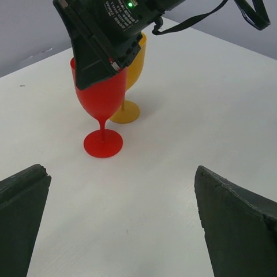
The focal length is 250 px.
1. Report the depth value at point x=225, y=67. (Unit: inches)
27.1 in.
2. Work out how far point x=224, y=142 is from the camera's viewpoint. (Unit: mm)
500 mm.
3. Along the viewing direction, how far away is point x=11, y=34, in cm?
61.4 cm.
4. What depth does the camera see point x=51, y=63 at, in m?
0.667 m.
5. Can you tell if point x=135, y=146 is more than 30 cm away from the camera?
Yes.
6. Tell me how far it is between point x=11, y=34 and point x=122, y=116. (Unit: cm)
36.7 cm.
